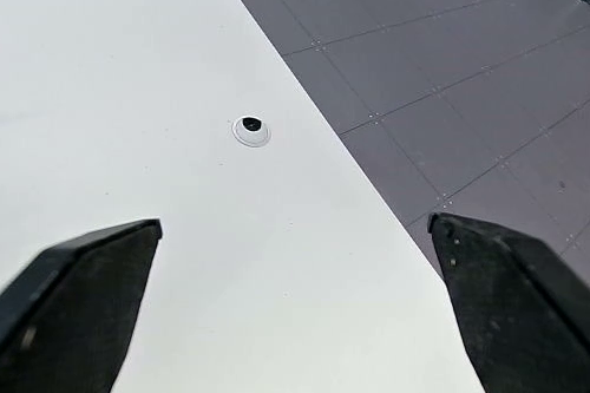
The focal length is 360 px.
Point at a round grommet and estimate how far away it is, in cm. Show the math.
Pixel: (249, 130)
Opposite edges: (233, 131), (269, 131)
Span in pixels = 269 − 233 = 36 px
Actual span ≈ 5.3 cm
Depth = focal length × actual span ÷ span in pixels = 360 × 5.3 ÷ 36 = 53.0 cm
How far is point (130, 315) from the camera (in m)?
0.087
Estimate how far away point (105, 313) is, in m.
0.076
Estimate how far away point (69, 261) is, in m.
0.066
